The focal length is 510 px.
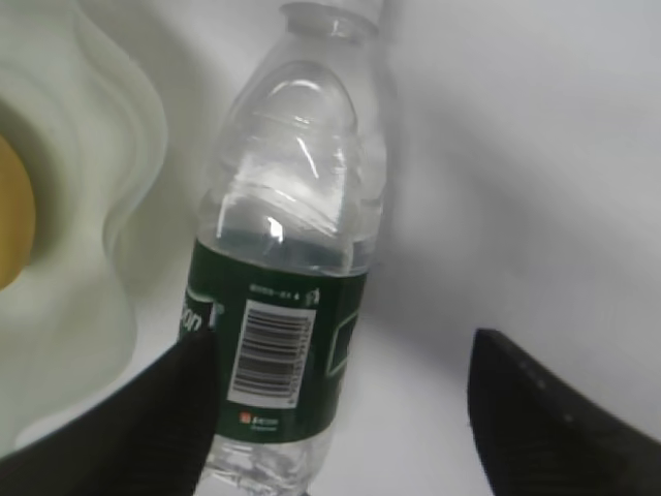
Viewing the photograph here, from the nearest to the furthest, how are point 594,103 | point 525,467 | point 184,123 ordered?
1. point 525,467
2. point 594,103
3. point 184,123

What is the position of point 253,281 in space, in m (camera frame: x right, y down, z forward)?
(-0.024, 0.016, 0.155)

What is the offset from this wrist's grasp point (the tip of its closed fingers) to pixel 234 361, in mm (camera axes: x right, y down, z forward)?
(-32, 9, 36)

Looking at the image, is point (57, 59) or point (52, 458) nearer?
point (52, 458)

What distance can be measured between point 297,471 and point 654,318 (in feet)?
0.467

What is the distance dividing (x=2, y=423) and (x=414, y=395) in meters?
0.191

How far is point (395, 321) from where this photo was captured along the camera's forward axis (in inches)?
8.15

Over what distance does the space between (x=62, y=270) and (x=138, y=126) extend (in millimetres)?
72

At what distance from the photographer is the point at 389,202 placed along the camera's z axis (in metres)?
0.201

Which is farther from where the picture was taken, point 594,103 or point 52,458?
point 594,103

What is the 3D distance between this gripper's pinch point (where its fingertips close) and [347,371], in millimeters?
96

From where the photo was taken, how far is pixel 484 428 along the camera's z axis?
0.354 feet

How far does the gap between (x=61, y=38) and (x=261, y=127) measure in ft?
0.337

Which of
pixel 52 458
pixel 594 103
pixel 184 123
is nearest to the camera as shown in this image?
pixel 52 458

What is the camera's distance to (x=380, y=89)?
7.73 inches

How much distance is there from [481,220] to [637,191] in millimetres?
56

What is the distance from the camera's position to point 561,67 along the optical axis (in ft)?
0.613

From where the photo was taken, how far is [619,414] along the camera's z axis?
0.199m

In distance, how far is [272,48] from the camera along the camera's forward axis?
19.9 cm

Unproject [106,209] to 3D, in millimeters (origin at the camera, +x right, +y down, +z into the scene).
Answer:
(-95, -8, 217)

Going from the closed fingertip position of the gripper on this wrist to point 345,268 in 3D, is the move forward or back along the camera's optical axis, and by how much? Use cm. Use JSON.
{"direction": "forward", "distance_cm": 4.0}

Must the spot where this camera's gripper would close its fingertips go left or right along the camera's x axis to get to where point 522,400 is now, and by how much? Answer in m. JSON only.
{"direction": "right", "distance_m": 0.031}

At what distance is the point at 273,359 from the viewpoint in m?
0.156

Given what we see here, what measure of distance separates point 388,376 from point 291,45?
0.138m

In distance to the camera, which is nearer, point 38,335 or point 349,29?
point 349,29

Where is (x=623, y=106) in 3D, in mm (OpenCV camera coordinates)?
(106, -44, 186)

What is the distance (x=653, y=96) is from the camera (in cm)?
18.4
